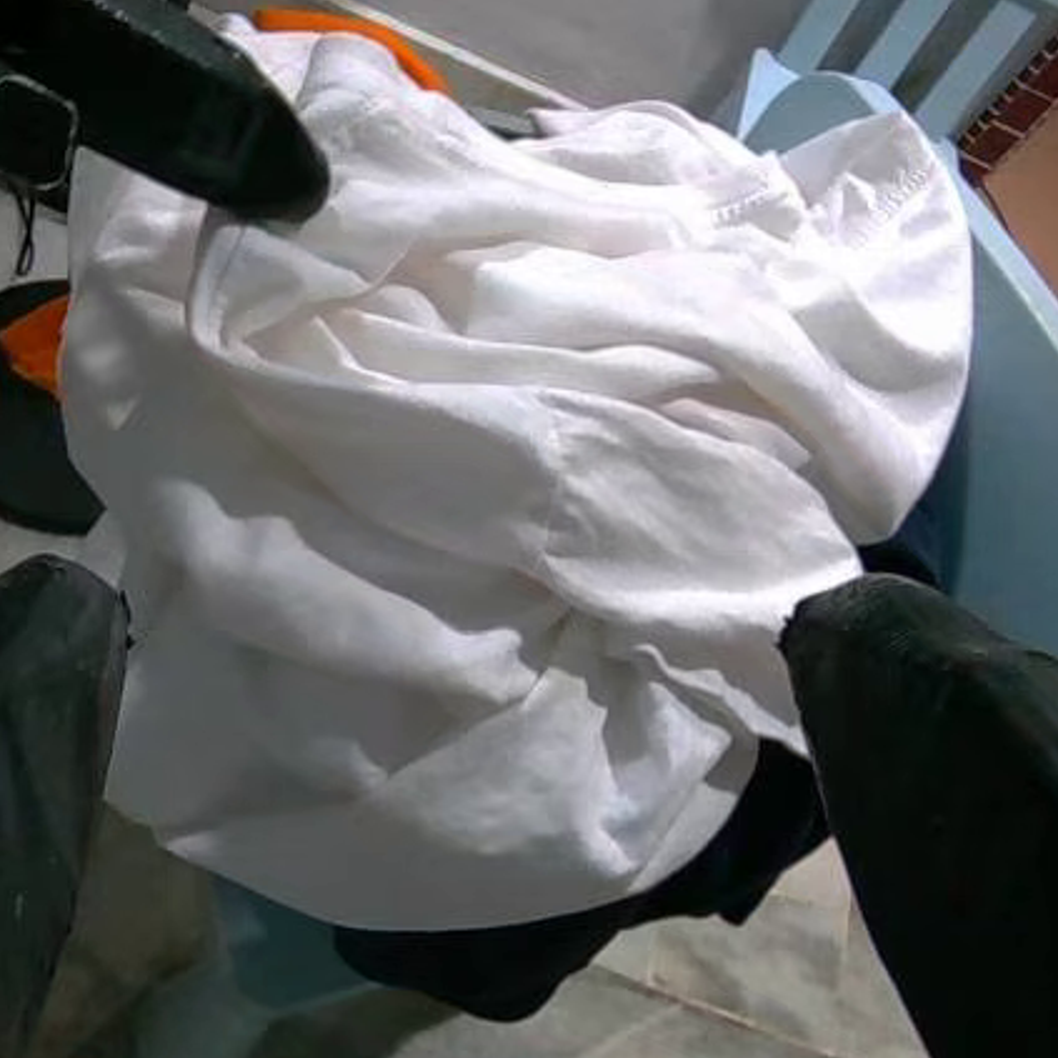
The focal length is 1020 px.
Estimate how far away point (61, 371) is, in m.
0.28
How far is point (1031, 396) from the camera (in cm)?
40.8
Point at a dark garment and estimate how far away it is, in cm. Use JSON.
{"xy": [1006, 821], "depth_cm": 6.9}
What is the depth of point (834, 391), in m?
0.31
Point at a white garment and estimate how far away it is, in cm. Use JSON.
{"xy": [478, 463], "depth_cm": 23.8}
